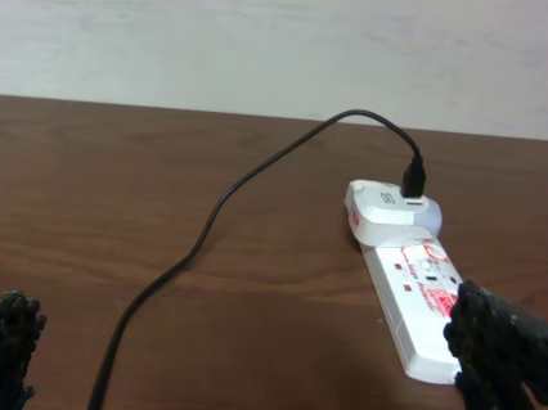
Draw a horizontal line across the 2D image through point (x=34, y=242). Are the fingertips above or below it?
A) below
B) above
A
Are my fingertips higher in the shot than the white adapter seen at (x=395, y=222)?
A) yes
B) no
B
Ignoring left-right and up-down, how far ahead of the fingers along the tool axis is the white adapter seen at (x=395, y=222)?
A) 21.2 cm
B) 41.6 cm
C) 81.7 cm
A
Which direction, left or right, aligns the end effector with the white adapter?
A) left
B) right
B
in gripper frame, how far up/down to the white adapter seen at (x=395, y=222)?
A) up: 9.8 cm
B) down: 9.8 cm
B
